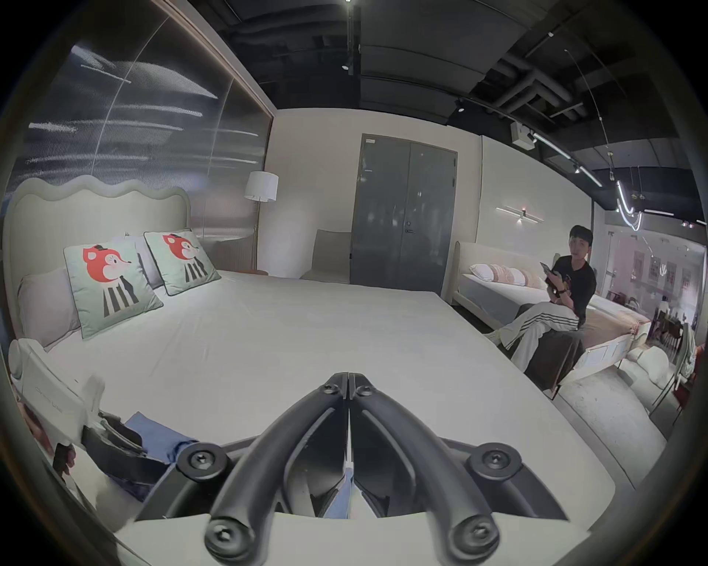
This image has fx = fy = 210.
Straight-line distance, point (514,324) to point (259,396), in m? No need to be exact.
About 1.5 m, straight-line.
Range to point (259,396), in m? No need to be exact.
Around 0.4 m.
What distance is point (514,324) from the camera at, in m? No need to be exact.
Roughly 1.2 m.
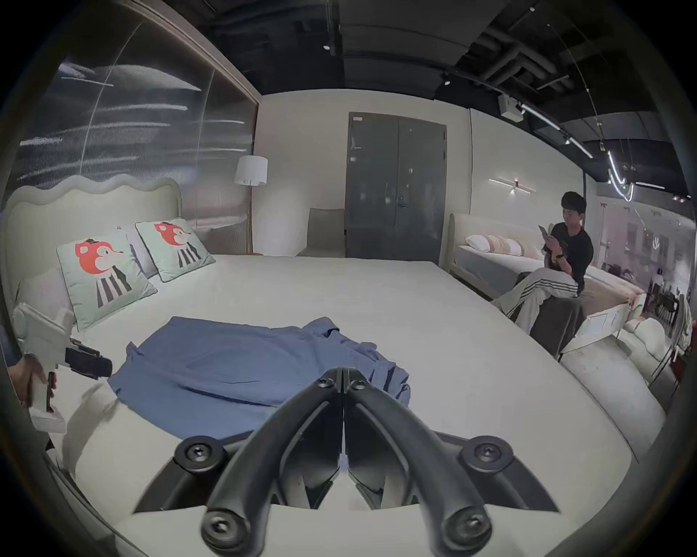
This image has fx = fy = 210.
Straight-line distance, point (495,276) to point (380,122), in m? No need to be exact.
About 2.5 m, straight-line.
Range to point (495,276), in m? No need to be exact.
Around 1.7 m.
What distance is point (275,223) from the camera at, in m? No need to be exact.
Roughly 2.7 m.
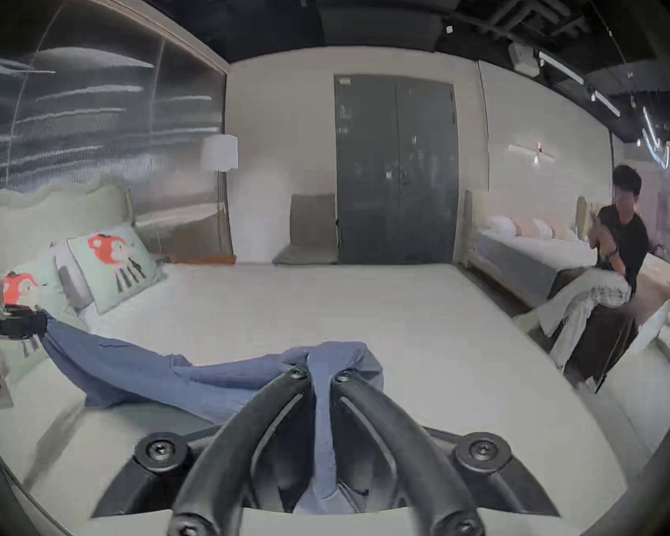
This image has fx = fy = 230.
Straight-line distance, point (502,202) to point (486,178), in m? No need to be exact.
About 0.4 m, straight-line.
Range to point (418,105), in m? No need to be exact.
Around 2.1 m.
What distance is point (432,375) from the camera at, in m? No need to be exact.
Roughly 0.4 m.
